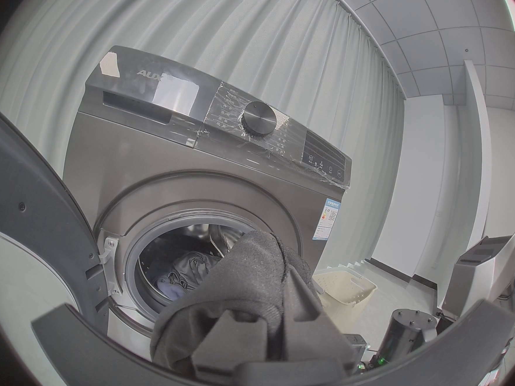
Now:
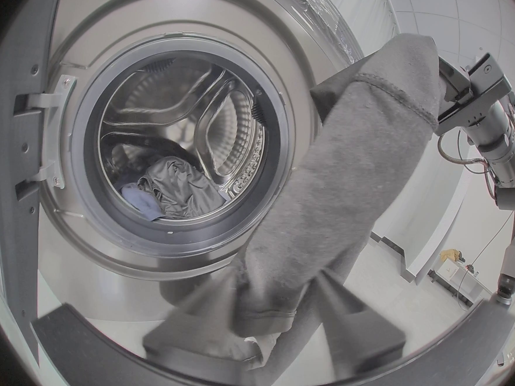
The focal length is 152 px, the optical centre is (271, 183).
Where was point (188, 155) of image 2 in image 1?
[205, 244]
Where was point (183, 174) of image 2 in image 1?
[202, 265]
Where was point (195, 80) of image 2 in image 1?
hidden
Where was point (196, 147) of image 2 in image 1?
[211, 236]
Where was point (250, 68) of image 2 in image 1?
[232, 224]
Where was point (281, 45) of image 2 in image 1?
[253, 195]
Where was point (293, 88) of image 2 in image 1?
[271, 220]
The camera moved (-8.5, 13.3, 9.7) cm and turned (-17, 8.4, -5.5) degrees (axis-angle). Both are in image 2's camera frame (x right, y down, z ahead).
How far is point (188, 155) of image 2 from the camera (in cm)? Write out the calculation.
Match in image 1: (205, 244)
Lens distortion: too large to triangulate
Estimated depth: about 43.2 cm
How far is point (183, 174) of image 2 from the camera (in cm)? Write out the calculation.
Match in image 1: (202, 265)
Lens distortion: too large to triangulate
Estimated depth: about 35.9 cm
